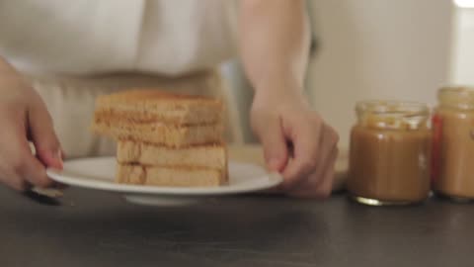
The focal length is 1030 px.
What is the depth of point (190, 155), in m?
0.908
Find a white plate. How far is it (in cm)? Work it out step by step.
Location: (160, 195)
Edge pixels: (47, 173), (278, 183)
Apparent span = √((278 - 47)² + (183 - 173)²) = 231 px
True span ≈ 20.2 cm
Depth = focal length × true span / apparent span = 1030 × 20.2 / 231 = 90.1 cm
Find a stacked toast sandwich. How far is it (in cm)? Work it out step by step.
Location: (164, 137)
Edge pixels: (95, 113), (226, 159)
Apparent span = √((226 - 95)² + (159 - 113)²) = 139 px
True span ≈ 12.2 cm
Depth = focal length × true span / apparent span = 1030 × 12.2 / 139 = 90.4 cm
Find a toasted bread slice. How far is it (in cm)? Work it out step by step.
Location: (160, 133)
Edge pixels: (92, 128), (221, 136)
Apparent span = √((221 - 92)² + (136 - 128)²) = 129 px
True span ≈ 11.4 cm
Depth = focal length × true span / apparent span = 1030 × 11.4 / 129 = 91.0 cm
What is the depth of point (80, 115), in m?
1.199
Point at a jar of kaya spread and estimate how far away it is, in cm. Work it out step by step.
Location: (390, 153)
Edge pixels: (385, 204), (394, 101)
Apparent span = √((394 - 385)² + (204 - 101)²) = 103 px
True span ≈ 9.9 cm
Depth = focal length × true span / apparent span = 1030 × 9.9 / 103 = 99.0 cm
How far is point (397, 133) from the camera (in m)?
0.993
